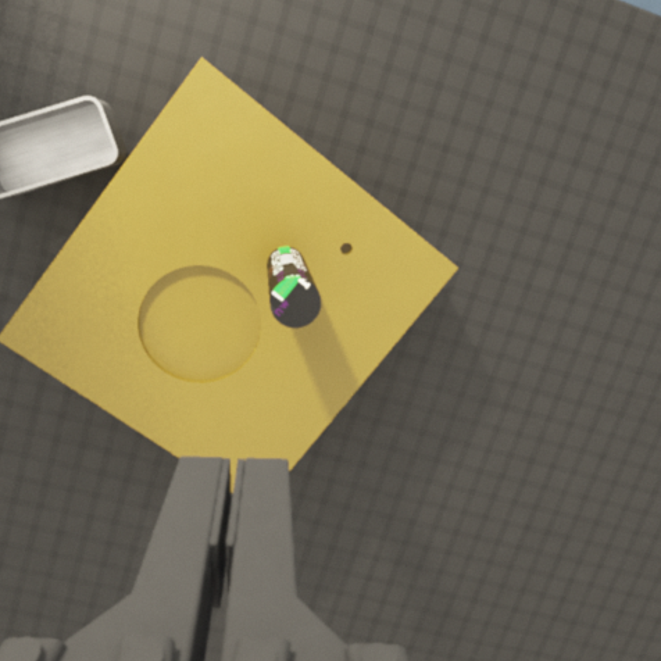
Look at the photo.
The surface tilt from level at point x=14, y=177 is 0 deg.
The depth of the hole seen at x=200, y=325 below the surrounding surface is 0.003 m.
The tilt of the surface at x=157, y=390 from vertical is 90 deg.
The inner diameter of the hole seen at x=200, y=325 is 0.052 m.
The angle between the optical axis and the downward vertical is 18 deg.
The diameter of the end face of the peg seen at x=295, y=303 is 0.016 m.
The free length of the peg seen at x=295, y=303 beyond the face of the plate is 0.067 m.
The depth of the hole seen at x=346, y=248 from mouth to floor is 0.005 m.
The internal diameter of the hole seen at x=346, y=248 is 0.005 m.
